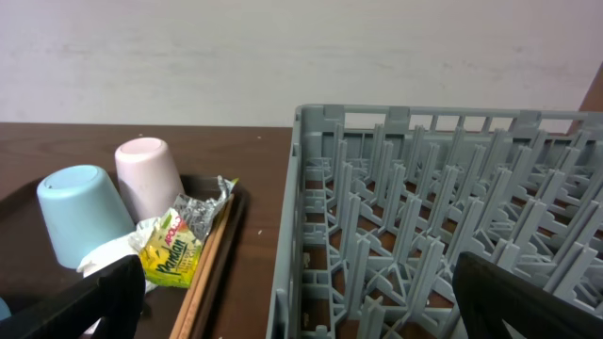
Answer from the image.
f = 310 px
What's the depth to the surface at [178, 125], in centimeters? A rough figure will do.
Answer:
62 cm
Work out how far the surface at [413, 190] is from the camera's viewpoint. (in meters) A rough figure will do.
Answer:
0.43 m
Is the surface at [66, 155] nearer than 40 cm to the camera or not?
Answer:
No
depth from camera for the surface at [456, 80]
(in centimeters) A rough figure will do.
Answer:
56 cm
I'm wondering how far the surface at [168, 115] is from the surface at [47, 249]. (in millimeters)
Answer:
340 mm
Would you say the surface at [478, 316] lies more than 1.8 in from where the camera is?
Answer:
Yes
